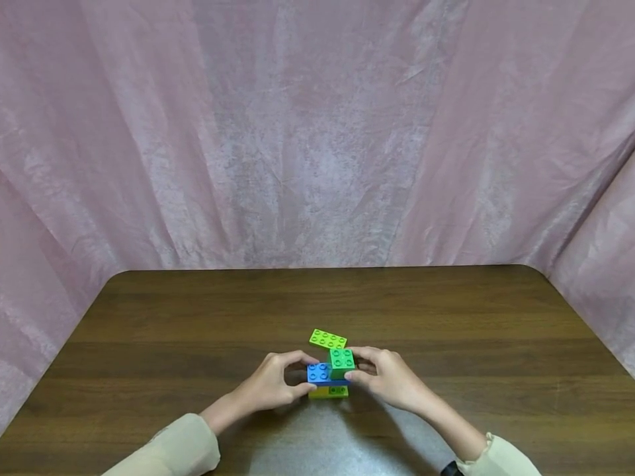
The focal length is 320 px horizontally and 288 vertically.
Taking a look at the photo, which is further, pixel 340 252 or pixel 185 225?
pixel 340 252

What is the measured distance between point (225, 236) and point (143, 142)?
253 millimetres

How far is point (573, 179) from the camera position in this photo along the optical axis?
55.2cm

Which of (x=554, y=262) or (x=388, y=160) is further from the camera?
(x=554, y=262)

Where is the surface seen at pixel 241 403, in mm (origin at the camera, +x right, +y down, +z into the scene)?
(-99, 237, 411)

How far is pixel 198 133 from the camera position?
1.656 ft

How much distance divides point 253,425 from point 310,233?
0.39m

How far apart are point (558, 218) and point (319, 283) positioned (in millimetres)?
512

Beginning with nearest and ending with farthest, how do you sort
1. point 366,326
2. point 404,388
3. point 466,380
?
point 404,388, point 466,380, point 366,326

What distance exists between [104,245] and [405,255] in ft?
2.22

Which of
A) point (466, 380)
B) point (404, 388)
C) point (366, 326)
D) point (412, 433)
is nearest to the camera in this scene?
point (404, 388)

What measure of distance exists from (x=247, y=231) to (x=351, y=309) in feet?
0.93

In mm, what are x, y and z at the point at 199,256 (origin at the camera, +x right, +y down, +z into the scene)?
(-276, 49, 735)

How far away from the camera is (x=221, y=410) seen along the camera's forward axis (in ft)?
1.32

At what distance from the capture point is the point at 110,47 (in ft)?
1.38

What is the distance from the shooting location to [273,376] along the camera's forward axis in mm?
437

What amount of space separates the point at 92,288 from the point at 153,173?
1.141 ft

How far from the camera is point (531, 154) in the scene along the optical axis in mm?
526

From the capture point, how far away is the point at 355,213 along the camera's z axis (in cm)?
64.2

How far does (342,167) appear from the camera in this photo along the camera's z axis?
1.840ft

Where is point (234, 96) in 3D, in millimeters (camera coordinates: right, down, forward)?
(-123, -233, 466)

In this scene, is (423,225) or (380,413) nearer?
(380,413)

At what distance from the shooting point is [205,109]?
47.9 cm
